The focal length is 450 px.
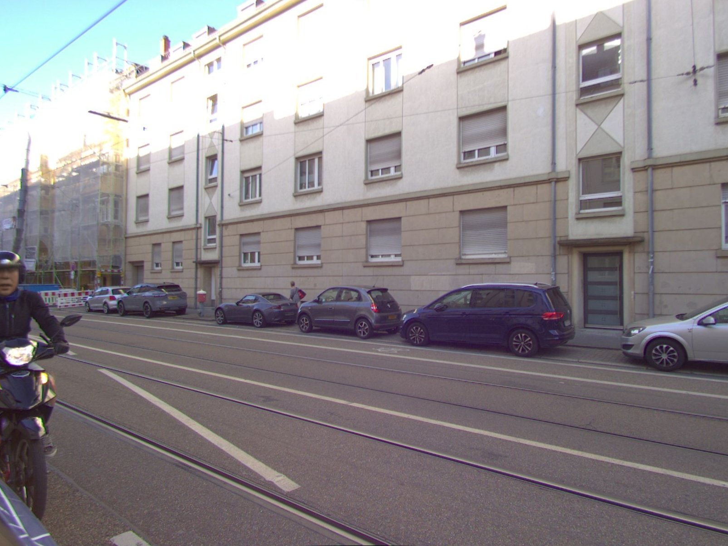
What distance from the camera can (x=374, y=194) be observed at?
1802 cm

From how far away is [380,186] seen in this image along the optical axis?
17.8 metres

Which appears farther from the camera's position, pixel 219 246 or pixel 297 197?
pixel 219 246

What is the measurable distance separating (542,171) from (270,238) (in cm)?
1277

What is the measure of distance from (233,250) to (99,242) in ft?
51.3

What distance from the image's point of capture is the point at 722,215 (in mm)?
11236

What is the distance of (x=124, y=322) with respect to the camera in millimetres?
19505

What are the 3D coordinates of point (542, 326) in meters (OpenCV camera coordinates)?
(3.95, 1.14, 10.04)

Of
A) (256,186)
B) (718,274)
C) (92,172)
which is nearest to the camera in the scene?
(718,274)

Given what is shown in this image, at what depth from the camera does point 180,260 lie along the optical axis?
2713 cm

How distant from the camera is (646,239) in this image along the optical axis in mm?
12215

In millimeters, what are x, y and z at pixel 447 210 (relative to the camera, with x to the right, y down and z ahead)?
(2946, -2118, 15948)

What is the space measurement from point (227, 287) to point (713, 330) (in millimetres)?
20648

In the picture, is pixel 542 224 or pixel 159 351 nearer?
pixel 159 351

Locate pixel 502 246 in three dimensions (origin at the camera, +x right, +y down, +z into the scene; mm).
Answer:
(4546, -828, 14904)

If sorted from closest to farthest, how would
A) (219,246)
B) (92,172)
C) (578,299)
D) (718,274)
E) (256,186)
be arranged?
1. (718,274)
2. (578,299)
3. (256,186)
4. (219,246)
5. (92,172)

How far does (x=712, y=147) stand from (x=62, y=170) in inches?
1526

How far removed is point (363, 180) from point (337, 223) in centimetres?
213

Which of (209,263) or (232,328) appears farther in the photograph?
(209,263)

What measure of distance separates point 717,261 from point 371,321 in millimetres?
8935

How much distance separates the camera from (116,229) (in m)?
31.3

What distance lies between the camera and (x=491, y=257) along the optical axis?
1518 cm

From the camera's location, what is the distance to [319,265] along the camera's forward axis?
19672 millimetres
